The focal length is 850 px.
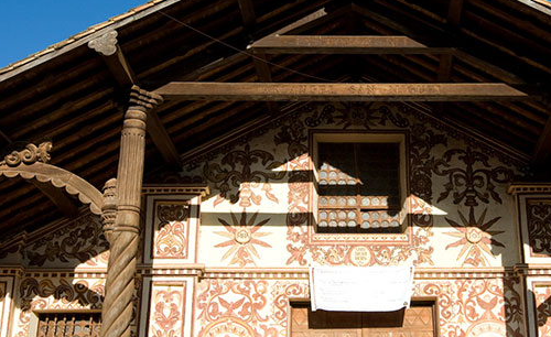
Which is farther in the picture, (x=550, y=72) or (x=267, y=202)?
(x=267, y=202)

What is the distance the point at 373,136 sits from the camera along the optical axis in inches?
522

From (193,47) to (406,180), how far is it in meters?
4.01

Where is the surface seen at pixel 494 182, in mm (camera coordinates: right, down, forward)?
(3356, 210, 12766)

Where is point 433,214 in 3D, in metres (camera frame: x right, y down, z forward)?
(2.39, 0.69, 12.64)

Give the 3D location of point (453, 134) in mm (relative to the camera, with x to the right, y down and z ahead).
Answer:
(2791, -529, 13101)

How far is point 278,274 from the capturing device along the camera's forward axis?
12.4 m

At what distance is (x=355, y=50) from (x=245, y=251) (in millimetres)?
3686

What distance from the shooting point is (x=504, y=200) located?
497 inches

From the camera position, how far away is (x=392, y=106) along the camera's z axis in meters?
13.3

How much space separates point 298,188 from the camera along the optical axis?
12.9 meters

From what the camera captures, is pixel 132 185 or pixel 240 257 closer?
pixel 132 185

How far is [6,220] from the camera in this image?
41.1 feet

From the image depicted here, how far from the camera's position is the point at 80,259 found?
12.8 metres

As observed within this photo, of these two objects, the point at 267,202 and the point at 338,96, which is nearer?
the point at 338,96

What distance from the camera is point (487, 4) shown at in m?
10.3

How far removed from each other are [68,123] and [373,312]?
4964 mm

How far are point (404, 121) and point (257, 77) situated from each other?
2.53m

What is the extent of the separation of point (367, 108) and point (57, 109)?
490 centimetres

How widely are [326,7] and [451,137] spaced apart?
10.2 feet

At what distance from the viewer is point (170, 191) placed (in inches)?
506
